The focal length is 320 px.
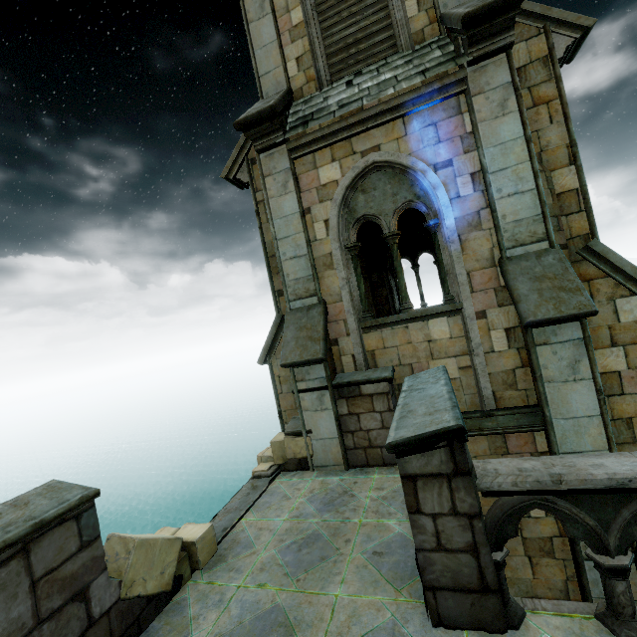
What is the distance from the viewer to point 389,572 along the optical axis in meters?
3.44

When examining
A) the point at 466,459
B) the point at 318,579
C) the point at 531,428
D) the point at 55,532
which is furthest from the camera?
the point at 531,428

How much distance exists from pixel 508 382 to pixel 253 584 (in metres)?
4.90

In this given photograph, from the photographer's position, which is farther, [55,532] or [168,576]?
[168,576]

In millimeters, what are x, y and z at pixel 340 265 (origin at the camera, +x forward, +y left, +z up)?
(6418, -451, 1073)

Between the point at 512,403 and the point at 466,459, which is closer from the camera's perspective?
the point at 466,459

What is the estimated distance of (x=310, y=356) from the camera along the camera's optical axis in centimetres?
589

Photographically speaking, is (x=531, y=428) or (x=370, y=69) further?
(x=370, y=69)

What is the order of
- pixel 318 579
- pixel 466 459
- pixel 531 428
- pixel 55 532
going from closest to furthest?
pixel 466 459 < pixel 55 532 < pixel 318 579 < pixel 531 428

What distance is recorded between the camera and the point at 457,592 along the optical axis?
2686mm

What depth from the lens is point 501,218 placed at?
5.48 m

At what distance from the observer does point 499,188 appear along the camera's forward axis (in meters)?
5.48

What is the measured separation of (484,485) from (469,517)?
294 millimetres

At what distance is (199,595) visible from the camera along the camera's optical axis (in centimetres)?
367

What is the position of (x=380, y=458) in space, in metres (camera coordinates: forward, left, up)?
(5.86, -1.14, -2.57)

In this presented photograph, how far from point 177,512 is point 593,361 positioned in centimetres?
9034

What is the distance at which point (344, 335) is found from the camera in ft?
21.3

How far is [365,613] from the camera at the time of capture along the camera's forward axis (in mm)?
3023

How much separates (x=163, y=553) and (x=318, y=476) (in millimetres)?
2954

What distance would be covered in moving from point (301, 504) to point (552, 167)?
7.42 meters

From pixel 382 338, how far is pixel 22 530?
5339 millimetres

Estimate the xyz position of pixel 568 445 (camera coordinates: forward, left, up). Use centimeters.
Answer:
(489, -384, -195)

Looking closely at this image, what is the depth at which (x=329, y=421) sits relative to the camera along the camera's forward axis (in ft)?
20.1
